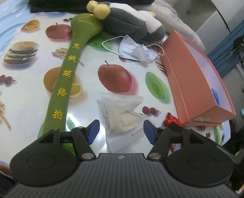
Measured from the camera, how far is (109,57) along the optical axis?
289 millimetres

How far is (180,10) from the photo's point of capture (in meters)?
1.423

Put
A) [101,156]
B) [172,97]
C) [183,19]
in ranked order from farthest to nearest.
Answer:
1. [183,19]
2. [172,97]
3. [101,156]

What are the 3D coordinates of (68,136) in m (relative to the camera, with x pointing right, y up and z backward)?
(-0.047, -0.036, -0.088)

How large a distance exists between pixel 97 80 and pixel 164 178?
8.64 inches

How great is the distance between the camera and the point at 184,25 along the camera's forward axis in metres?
0.929

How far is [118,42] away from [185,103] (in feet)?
0.907

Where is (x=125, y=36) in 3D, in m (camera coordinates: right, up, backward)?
(0.010, 0.184, -0.321)

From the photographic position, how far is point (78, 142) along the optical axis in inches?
2.92

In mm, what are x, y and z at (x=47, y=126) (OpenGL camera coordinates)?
(-102, -42, -129)

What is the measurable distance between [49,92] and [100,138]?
121mm

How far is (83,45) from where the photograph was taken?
0.763 feet

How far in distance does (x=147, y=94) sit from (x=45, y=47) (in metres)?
0.283

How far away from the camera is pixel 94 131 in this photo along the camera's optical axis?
122 millimetres

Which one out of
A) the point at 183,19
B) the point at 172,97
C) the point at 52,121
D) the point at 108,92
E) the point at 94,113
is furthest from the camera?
the point at 183,19

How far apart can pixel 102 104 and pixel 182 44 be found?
1.068ft

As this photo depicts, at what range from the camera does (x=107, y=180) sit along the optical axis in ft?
0.136

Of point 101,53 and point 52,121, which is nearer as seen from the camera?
point 52,121

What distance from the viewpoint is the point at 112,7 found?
0.261 meters

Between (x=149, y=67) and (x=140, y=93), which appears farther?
(x=149, y=67)

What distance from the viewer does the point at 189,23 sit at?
1.516 m

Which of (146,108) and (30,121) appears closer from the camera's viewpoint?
(30,121)

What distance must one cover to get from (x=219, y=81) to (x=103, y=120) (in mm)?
561
